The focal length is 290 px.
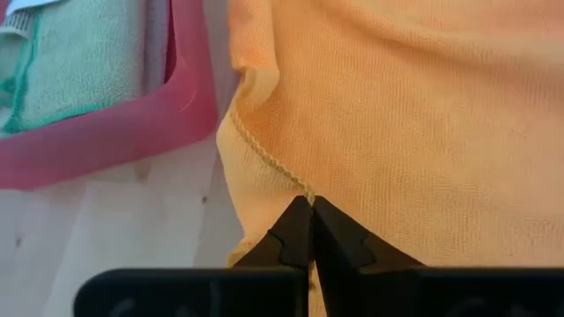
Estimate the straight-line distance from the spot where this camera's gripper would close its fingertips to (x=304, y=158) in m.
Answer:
0.076

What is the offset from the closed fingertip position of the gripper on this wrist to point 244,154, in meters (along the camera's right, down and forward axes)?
(-0.030, -0.022, 0.030)

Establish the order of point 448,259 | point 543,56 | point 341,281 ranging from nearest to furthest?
1. point 341,281
2. point 448,259
3. point 543,56

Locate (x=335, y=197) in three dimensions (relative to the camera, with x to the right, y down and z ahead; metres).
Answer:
(0.031, 0.022, 0.172)

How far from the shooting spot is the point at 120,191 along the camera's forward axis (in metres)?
0.199

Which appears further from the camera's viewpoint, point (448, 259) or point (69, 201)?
point (69, 201)

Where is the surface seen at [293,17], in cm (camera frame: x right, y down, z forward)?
(0.7, -11.1, 22.0)

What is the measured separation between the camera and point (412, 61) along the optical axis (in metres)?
0.191

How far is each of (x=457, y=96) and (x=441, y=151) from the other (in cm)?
3.9

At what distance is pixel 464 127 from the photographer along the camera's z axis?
0.562ft

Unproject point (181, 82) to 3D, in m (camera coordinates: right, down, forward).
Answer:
(-0.052, -0.040, 0.145)

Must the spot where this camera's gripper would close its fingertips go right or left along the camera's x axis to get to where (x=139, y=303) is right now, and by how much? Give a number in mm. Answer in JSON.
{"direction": "left", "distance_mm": 29}

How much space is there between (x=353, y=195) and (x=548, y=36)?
0.161 m

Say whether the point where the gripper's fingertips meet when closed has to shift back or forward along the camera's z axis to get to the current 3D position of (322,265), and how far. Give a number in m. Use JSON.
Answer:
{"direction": "back", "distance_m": 0.022}

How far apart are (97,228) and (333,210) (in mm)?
179

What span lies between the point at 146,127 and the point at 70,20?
9.3cm

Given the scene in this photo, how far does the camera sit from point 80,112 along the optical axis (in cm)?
15.2

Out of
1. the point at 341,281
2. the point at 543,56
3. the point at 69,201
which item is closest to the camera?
the point at 341,281

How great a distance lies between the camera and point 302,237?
0.072 m

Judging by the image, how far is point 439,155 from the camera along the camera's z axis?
0.553 ft

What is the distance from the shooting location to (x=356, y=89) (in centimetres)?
19.2

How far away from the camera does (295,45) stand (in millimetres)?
211

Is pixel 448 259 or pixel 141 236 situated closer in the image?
pixel 448 259

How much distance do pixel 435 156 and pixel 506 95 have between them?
59 mm

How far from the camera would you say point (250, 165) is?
5.44 inches

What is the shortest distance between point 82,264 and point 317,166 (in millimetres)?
168

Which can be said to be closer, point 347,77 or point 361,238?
point 361,238
